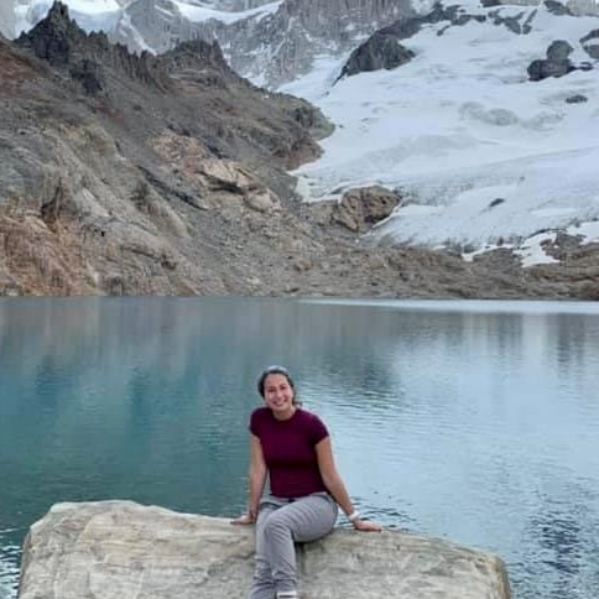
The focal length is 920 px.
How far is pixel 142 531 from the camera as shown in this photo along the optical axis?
673 cm

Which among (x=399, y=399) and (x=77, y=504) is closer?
(x=77, y=504)

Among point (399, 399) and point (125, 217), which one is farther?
point (125, 217)

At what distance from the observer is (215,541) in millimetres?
6671

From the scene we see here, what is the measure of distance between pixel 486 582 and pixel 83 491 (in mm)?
7243

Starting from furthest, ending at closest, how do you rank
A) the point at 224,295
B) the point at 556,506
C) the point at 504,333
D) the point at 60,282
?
the point at 224,295 → the point at 60,282 → the point at 504,333 → the point at 556,506

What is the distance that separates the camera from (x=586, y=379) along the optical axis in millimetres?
26363

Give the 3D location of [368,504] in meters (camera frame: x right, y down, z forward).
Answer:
(0.91, 2.73, 12.49)

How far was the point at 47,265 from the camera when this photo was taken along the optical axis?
62.3 metres

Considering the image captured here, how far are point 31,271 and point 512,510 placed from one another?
175 ft

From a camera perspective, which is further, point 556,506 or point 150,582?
point 556,506

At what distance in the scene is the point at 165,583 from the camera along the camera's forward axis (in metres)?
6.21

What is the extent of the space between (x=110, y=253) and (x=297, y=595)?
64.4 metres

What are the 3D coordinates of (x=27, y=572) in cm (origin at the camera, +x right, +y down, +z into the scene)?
(-186, 187, 636)

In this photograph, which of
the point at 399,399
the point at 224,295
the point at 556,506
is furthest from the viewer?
the point at 224,295

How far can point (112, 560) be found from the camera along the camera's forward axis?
637cm

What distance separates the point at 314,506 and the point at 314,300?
7056 cm

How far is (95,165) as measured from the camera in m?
76.8

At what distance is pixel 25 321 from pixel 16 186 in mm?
27104

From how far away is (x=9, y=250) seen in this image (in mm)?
61018

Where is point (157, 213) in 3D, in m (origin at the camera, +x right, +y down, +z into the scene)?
(-12.30, -7.46, 79.12)

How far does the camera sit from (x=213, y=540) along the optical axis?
669 cm

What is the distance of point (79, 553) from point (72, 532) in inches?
11.2
